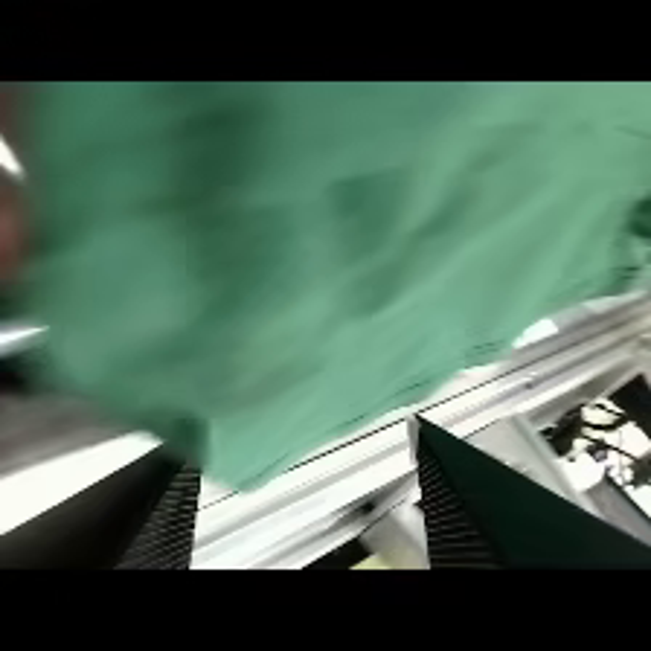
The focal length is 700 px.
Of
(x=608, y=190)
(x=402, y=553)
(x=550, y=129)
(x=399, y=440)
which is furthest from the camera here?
(x=402, y=553)

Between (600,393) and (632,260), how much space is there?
0.424 metres

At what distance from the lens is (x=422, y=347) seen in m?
0.205

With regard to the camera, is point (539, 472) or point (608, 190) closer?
point (608, 190)

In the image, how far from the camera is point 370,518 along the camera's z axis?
1.722 ft

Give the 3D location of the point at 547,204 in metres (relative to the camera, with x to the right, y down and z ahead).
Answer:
(0.055, -0.030, 0.157)

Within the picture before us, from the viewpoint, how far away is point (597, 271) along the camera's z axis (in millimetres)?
245

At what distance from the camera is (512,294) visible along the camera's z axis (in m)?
0.211

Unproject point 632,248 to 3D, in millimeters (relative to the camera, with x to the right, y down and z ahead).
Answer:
(112, -30, 239)

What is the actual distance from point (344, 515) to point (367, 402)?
0.274 metres

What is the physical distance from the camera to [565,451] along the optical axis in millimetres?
724

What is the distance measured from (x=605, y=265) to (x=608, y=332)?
0.241 m

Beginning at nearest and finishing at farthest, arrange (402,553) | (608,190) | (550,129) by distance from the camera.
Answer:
(550,129) < (608,190) < (402,553)

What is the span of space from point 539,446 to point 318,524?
0.161m

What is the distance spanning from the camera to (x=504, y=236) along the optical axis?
0.522 ft

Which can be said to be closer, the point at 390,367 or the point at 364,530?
the point at 390,367

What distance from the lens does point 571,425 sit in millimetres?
678

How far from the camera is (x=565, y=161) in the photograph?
0.139 m

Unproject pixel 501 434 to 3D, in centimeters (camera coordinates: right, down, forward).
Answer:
(10.5, 5.2, 37.1)

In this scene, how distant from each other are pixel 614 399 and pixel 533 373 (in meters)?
0.324

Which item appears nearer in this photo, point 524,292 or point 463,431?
point 524,292

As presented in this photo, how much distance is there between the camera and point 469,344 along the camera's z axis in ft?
0.776

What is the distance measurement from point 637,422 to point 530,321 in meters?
0.504
